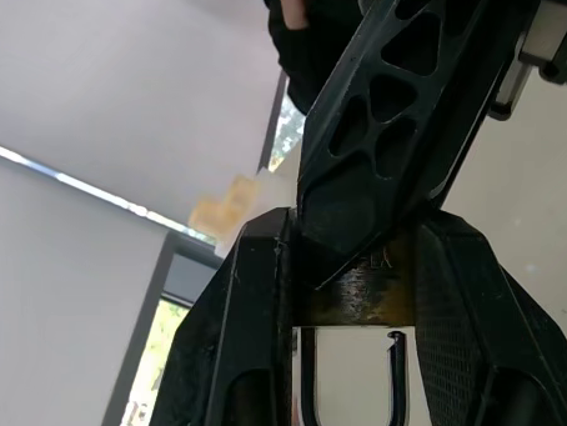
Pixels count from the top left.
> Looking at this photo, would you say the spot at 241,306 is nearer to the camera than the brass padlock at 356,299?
Yes
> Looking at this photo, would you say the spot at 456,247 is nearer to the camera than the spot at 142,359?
Yes
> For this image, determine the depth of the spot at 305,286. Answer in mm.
Approximately 90mm
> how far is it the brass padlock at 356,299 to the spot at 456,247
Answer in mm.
Approximately 23mm
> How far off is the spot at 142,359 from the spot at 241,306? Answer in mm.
Approximately 804mm
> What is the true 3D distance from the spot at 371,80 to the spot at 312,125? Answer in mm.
Approximately 16mm
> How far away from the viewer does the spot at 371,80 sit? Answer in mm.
Approximately 93mm
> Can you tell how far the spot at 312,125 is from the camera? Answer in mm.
Approximately 101mm
